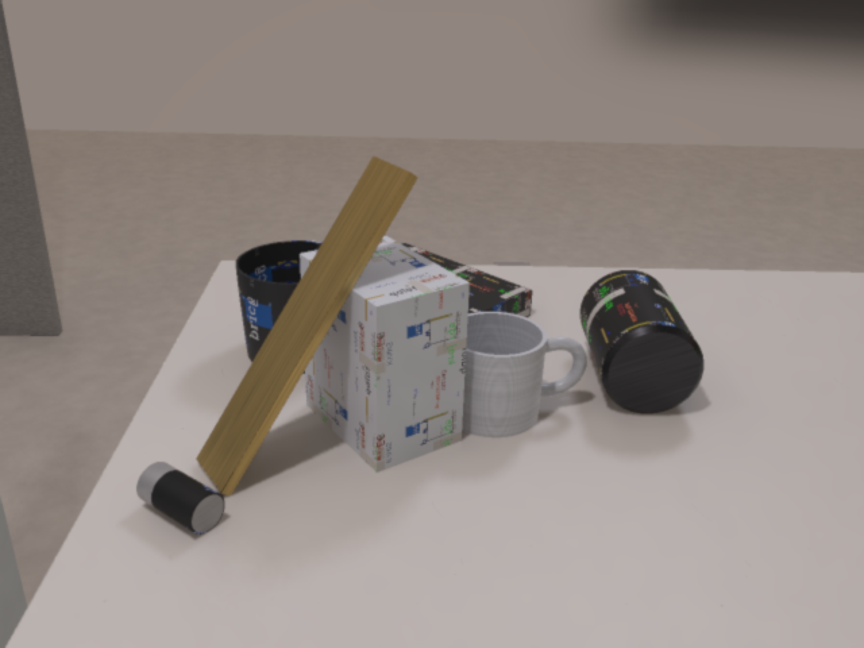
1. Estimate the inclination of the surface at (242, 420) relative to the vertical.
approximately 37°
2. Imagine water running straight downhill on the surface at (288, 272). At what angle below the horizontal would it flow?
approximately 87°
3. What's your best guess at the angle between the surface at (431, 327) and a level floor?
approximately 90°
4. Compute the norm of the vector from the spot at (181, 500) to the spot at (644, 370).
approximately 32.8 centimetres
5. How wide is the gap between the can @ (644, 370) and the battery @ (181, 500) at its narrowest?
approximately 28.0 centimetres
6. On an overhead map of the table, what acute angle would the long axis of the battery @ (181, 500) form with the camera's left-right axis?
approximately 37°
